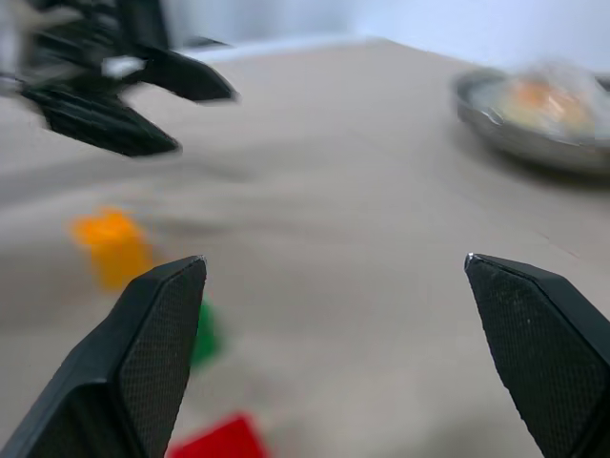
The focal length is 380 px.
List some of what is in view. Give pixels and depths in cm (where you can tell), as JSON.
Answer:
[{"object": "red cube", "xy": [220, 440], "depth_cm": 12.2}, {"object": "yellow-orange cube", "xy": [111, 244], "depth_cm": 21.2}, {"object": "green cube", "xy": [200, 335]}]

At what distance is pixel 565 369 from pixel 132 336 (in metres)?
0.074

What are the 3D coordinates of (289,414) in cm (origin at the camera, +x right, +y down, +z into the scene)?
(-0.5, 8.3, 16.7)

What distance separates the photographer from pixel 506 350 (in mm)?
83

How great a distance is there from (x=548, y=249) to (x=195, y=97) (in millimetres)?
266

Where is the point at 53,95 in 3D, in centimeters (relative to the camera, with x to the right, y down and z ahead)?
(-13.2, -7.1, 20.0)

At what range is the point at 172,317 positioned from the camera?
7.7 cm

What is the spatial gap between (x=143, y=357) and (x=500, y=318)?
0.246 feet

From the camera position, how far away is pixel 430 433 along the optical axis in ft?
0.462

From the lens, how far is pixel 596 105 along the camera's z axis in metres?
0.334

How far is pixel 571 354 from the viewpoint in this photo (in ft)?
0.207

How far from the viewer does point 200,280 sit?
0.097 metres

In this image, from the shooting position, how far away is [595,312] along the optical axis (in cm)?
6.7

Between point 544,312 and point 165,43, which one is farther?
point 165,43

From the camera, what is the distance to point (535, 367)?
73 millimetres

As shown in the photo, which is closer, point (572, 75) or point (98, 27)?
point (98, 27)

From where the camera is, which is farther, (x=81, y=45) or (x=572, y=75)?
(x=572, y=75)

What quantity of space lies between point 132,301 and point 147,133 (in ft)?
0.478
